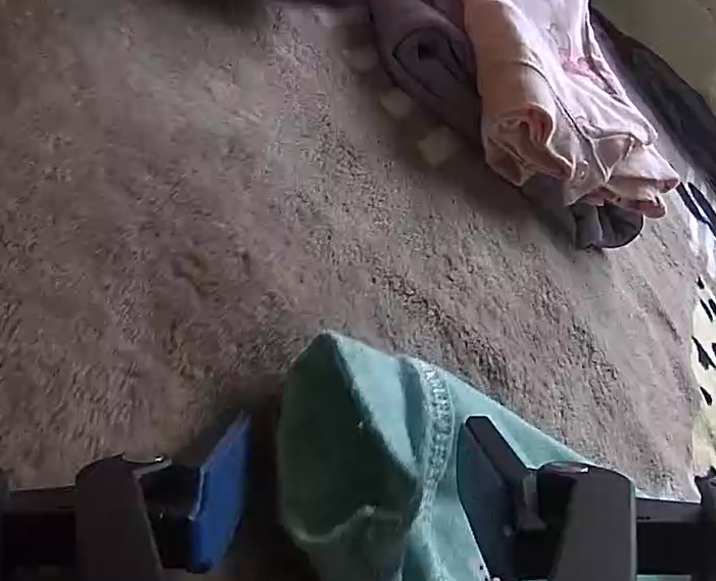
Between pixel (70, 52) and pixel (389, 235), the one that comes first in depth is pixel (70, 52).
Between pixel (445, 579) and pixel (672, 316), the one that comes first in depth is pixel (445, 579).
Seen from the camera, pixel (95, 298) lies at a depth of 5.8 inches.
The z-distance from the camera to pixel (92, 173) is 6.5 inches.
